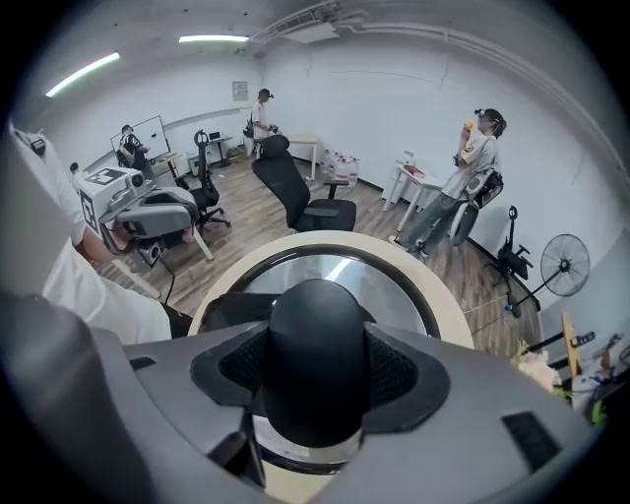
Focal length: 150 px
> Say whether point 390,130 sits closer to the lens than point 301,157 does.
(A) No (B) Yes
B
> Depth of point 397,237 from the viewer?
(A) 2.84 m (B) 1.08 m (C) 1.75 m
C
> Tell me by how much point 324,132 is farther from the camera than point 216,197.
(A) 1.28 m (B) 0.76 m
A
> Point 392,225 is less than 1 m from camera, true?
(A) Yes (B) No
B
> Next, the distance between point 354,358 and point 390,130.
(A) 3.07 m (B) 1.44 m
A
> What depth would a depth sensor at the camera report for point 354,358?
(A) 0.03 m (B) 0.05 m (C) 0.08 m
C
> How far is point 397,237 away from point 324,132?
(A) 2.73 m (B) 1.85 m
A
